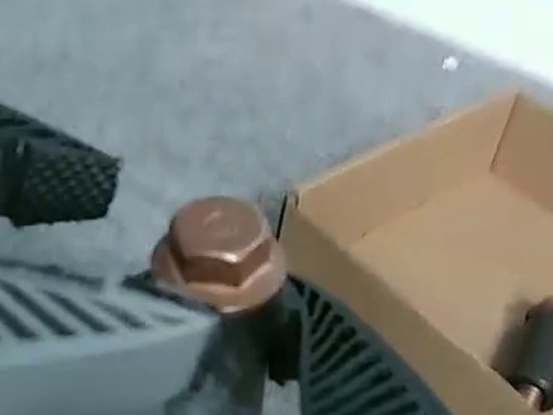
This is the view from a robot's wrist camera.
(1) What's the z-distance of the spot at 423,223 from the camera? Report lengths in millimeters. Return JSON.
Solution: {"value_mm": 317}
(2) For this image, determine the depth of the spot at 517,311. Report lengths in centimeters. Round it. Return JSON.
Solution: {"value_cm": 29}
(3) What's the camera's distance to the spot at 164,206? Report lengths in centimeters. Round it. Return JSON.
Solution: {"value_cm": 30}
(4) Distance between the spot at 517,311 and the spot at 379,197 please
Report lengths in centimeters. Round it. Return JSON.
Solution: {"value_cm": 7}
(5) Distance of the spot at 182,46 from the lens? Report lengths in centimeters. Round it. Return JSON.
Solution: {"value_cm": 41}
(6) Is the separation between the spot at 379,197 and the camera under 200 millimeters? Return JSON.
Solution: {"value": false}
